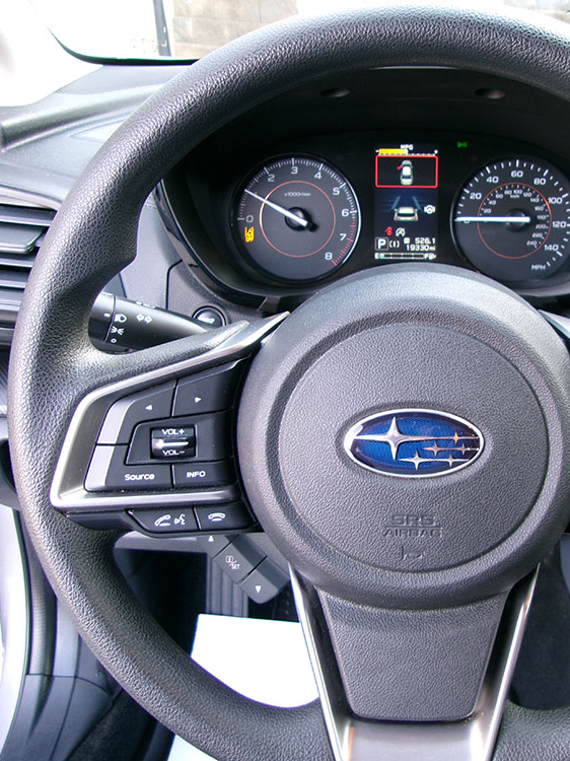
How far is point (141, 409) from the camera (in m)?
0.361
